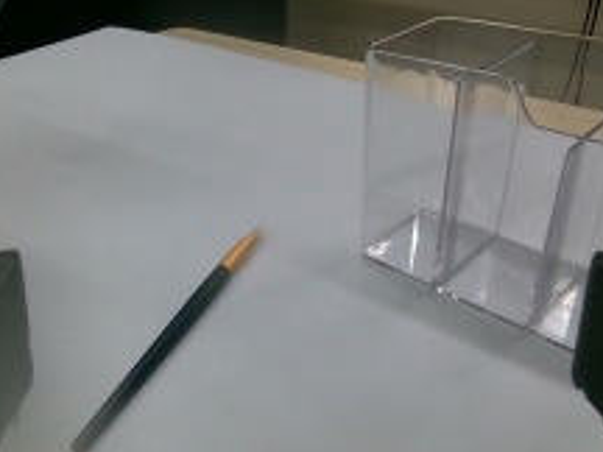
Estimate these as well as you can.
Of the point at x=314, y=9 and the point at x=598, y=65, nearest the camera position is the point at x=598, y=65.
The image puts the point at x=129, y=205 at a depth of 34.1 centimetres.
Out of the point at x=43, y=431 and the point at x=590, y=361, closest to the camera is the point at x=590, y=361.
The estimated depth of the point at x=420, y=85 from the camera is 23.3 centimetres.
The scene depth at the point at x=174, y=378 is 22.8 centimetres.
The direct distance between the point at x=129, y=205 and the point at x=174, y=378 works out to 14.3 centimetres.
